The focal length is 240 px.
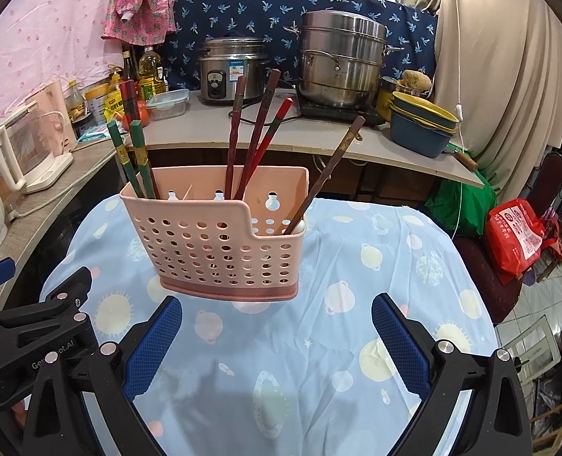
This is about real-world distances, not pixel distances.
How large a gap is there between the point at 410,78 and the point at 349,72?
29.1 centimetres

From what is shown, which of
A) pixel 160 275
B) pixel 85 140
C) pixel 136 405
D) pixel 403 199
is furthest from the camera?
pixel 403 199

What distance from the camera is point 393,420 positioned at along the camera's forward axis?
0.168m

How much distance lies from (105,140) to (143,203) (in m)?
0.548

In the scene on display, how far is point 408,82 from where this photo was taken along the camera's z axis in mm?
652

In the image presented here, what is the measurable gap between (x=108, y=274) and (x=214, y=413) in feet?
0.822

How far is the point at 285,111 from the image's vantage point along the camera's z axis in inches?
7.56

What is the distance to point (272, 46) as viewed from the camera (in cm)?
80.8

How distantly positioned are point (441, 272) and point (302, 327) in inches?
8.98

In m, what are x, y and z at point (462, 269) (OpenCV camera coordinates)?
(0.297, 0.066, 0.299)

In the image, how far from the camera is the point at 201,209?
0.190 metres

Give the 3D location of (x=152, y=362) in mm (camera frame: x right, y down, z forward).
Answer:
(-52, 54, 74)

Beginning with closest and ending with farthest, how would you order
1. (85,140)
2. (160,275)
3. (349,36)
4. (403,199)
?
(160,275), (349,36), (85,140), (403,199)

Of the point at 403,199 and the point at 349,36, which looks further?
the point at 403,199

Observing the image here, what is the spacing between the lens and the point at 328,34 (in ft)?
1.610

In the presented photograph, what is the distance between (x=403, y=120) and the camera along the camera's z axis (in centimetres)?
54.9

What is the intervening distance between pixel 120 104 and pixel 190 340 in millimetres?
823

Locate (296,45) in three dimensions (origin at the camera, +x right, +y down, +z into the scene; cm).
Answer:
(7.0, -79.5, 80.6)

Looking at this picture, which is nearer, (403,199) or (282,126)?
(282,126)

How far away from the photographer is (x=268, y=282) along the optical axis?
0.264 m

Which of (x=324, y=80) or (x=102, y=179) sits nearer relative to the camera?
(x=102, y=179)

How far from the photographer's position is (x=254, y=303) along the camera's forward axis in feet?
0.907

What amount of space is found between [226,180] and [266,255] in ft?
0.285
